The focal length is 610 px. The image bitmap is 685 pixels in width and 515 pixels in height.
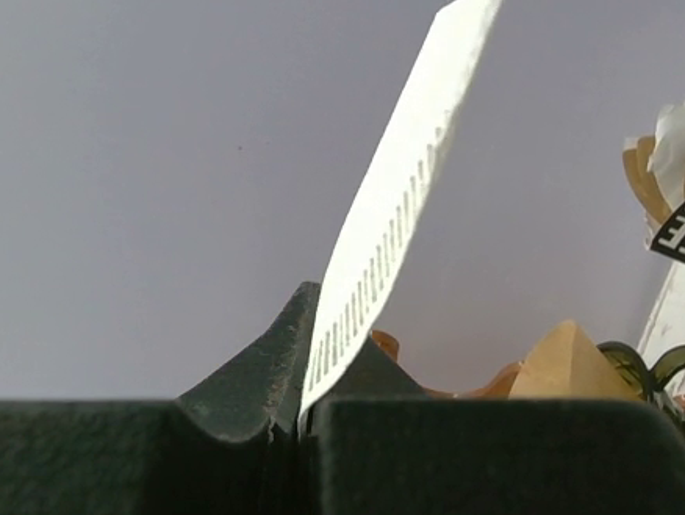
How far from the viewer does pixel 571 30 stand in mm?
671

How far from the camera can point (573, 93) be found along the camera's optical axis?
2.215 ft

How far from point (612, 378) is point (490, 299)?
38.4 centimetres

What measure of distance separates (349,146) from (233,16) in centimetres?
18.5

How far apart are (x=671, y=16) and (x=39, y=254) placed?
74.5 centimetres

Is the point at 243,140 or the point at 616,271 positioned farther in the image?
the point at 616,271

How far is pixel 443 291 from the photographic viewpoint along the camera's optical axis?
2.240 ft

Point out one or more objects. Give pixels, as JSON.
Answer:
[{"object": "coffee filter", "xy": [418, 166]}]

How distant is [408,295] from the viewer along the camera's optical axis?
26.82 inches

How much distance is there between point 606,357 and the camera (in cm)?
31.2

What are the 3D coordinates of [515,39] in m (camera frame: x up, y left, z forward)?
(0.243, -0.194, 0.668)

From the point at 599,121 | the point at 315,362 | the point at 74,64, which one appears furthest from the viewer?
the point at 599,121

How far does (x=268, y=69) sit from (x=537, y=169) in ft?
1.038

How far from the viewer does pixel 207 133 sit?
2.119 ft

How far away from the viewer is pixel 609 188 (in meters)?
0.684

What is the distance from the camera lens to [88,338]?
2.136 feet

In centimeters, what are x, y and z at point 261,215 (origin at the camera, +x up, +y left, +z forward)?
(4.6, 8.6, 65.4)

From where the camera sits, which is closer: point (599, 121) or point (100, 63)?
point (100, 63)
